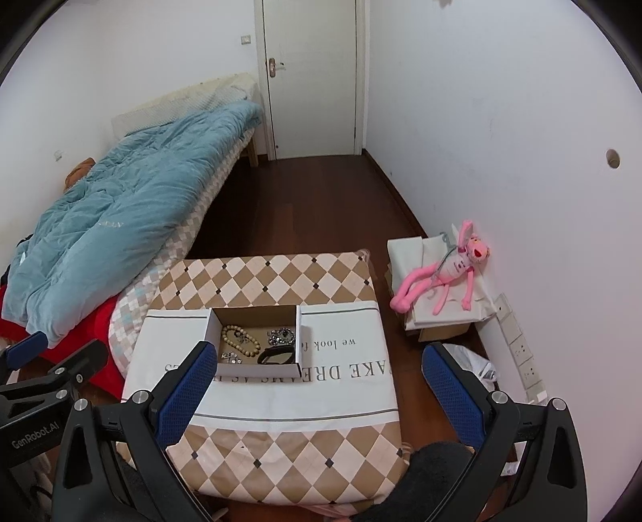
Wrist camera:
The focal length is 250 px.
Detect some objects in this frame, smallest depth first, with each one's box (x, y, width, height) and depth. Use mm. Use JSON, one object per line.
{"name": "black wristband", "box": [257, 345, 38, 20], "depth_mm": 454}
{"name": "silver jewelry", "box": [221, 352, 21, 12], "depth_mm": 456}
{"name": "bed", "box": [0, 75, 258, 323], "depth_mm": 462}
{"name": "white cardboard box", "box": [123, 305, 179, 95], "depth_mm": 482}
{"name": "silver jewelry", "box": [222, 325, 39, 32], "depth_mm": 489}
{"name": "silver jewelry", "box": [268, 327, 28, 19], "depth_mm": 491}
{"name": "white power outlet", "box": [510, 334, 23, 33], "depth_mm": 587}
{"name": "white plastic bag", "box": [444, 344, 54, 48], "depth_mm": 636}
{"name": "white power outlet", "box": [500, 313, 22, 32], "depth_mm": 644}
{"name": "white power outlet", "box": [494, 293, 18, 29], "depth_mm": 701}
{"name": "pink plush toy", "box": [390, 221, 100, 94], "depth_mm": 758}

